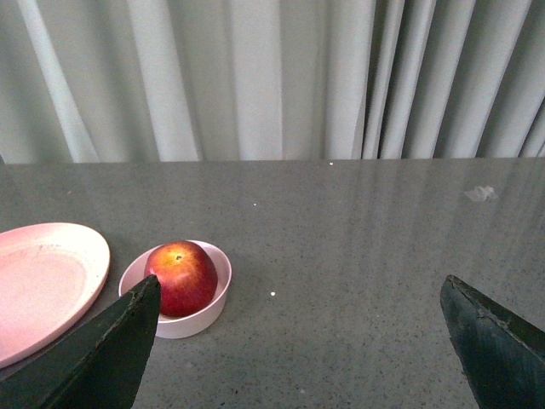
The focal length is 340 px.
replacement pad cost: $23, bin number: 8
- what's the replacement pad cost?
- $23
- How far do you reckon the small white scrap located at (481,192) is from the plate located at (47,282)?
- 0.697 m
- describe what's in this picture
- A red and yellow fruit sits in a small pink bowl beside a pink plate on a dark speckled table, with pale curtains behind and two dark gripper fingers in front.
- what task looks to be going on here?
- Probably moving fruit between dishes.
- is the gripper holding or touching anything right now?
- No, the jaws look open and there's nothing between them.
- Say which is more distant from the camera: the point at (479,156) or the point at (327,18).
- The point at (479,156)
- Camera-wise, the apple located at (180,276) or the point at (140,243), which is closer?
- The apple located at (180,276)
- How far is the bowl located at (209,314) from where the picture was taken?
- 0.356 m
